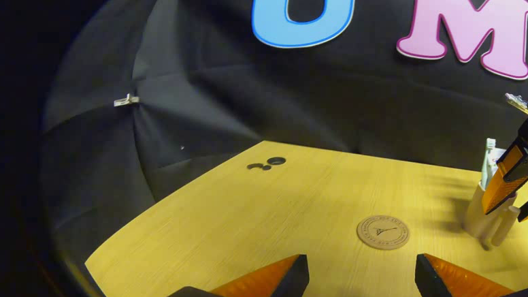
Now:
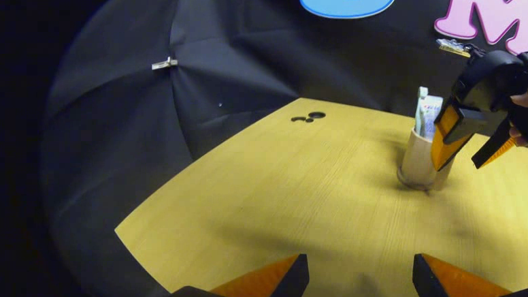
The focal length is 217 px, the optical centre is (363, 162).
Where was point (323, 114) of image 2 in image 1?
[283, 159]
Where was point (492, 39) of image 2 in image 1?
[464, 56]
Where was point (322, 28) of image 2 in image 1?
[279, 61]
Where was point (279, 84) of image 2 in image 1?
[240, 126]
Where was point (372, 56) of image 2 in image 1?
[332, 89]
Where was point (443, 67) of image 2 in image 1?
[414, 96]
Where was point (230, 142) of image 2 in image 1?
[181, 190]
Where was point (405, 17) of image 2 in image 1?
[364, 40]
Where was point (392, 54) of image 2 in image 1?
[354, 86]
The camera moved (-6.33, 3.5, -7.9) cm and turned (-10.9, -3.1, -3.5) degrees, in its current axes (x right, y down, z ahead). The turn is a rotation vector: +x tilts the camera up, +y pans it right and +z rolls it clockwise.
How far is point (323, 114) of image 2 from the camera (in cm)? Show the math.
Same point in image 1: (283, 159)
Lens distortion: too large to triangulate
Depth ≈ 64.0 cm
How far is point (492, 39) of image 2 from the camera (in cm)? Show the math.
Same point in image 1: (464, 56)
Lens distortion: too large to triangulate
Depth ≈ 43.1 cm
